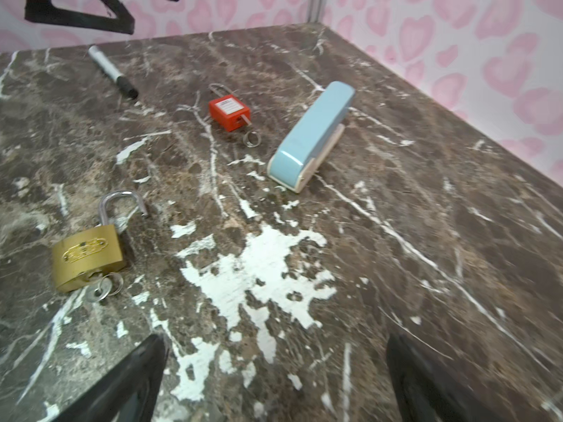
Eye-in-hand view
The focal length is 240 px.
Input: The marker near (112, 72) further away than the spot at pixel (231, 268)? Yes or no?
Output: yes
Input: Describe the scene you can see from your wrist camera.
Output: A dark marbled surface with white veins and patches holds an open brass-coloured padlock, a small red lock-like object, a light blue and white stapler-like object and a marker. Behind the surface is a pale backdrop with pink hearts. Dark, blurry gripper fingers show at the bottom edge.
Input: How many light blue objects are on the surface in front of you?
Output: One
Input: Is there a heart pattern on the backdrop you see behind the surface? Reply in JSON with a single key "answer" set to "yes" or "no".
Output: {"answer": "yes"}
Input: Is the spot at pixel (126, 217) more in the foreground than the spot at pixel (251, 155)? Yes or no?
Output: yes
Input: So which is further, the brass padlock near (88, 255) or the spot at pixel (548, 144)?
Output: the spot at pixel (548, 144)
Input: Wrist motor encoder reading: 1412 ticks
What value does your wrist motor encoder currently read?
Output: 1412 ticks
